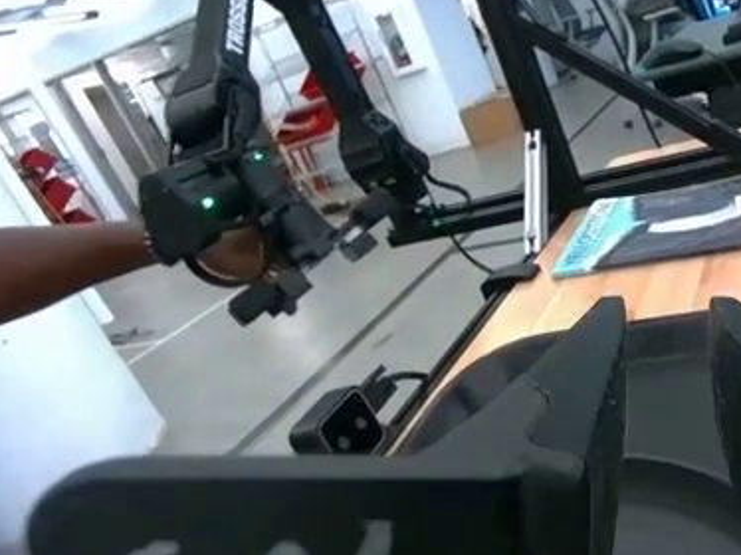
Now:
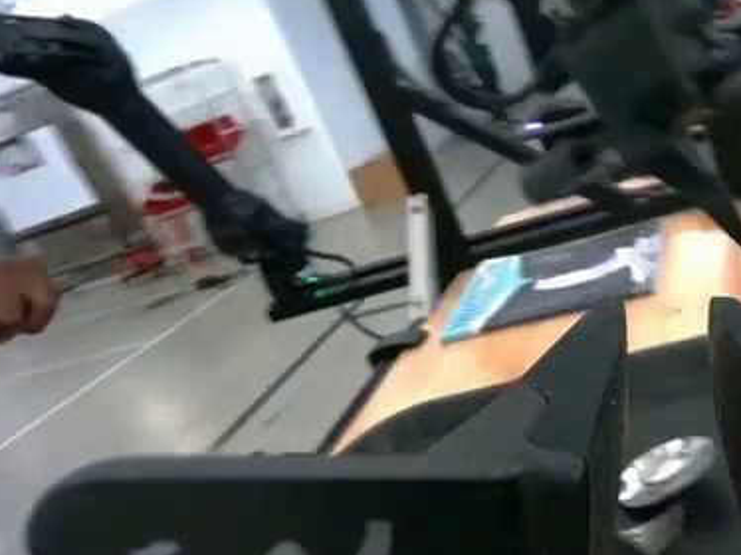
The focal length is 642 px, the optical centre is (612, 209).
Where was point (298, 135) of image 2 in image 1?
[414, 74]
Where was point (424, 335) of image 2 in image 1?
[537, 270]
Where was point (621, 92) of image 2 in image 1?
moved
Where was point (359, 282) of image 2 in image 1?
[473, 214]
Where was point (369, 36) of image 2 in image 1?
out of view
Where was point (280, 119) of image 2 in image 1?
[399, 58]
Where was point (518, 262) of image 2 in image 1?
[631, 204]
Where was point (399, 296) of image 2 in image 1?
[512, 230]
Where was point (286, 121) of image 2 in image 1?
[404, 60]
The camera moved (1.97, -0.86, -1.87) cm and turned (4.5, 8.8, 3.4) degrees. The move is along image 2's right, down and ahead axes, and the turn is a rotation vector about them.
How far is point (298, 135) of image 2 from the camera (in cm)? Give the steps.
In image 1: (414, 74)
Lens distortion: small
Without the rotation = (414, 74) rotated by (-4.5, -8.8, -3.4) degrees = (296, 135)
Shift in x = 296 − 298 = -2 px, too small to triangulate
Estimated depth ≈ 496.6 cm
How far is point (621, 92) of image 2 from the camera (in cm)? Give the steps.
In image 1: it moved, so can't triangulate
Estimated depth ≈ 26.8 cm
